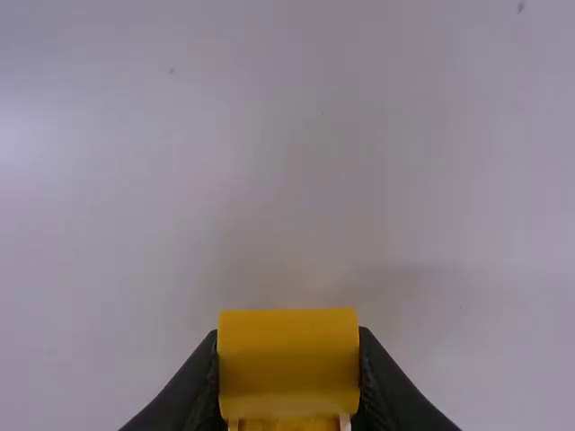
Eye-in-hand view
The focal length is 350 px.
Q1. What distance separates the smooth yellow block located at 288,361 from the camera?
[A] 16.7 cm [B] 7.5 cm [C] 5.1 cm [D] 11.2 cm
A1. B

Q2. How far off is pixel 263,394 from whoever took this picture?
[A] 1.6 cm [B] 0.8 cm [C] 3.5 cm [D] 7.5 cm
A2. D

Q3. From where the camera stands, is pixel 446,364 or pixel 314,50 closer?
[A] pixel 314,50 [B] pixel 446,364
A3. A

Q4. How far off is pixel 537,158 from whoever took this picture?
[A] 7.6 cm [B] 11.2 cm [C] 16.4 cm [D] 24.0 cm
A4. B

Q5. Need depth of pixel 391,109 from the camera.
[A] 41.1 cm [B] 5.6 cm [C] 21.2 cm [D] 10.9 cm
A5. D

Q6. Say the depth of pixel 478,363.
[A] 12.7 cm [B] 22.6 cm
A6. A

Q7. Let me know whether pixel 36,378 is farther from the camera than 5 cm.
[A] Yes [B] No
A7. A

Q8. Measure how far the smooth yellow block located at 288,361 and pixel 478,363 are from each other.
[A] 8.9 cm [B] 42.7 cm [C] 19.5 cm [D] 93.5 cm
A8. A

